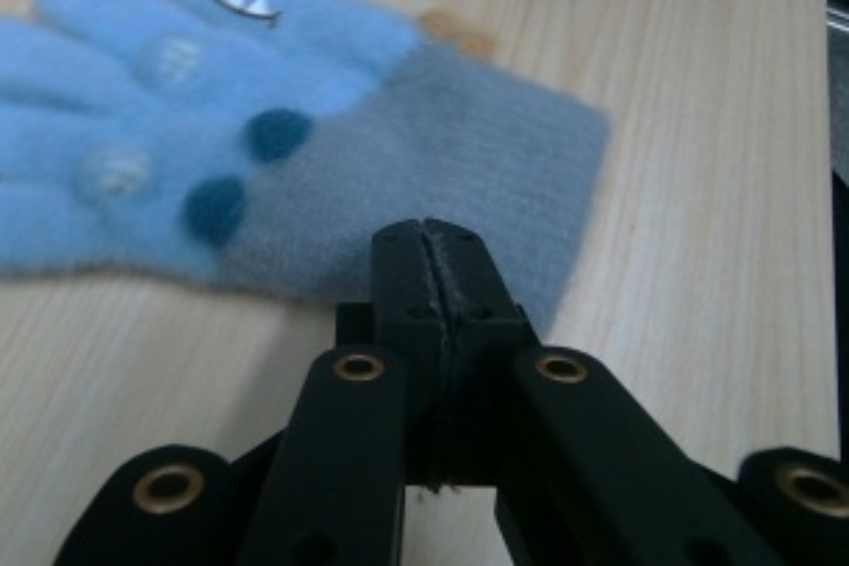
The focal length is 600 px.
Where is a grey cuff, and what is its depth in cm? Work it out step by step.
Pixel: (434, 178)
Edge pixels: (298, 155), (584, 226)
Size in pixels = √((584 − 298)² + (226 − 155)²) = 295 px
True size ≈ 6.4 cm
Distance from the camera = focal length × true size / size in pixels = 600 × 6.4 / 295 = 13.0 cm
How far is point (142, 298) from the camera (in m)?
0.114
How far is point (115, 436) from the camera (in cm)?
10.4
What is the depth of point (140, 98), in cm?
12.9
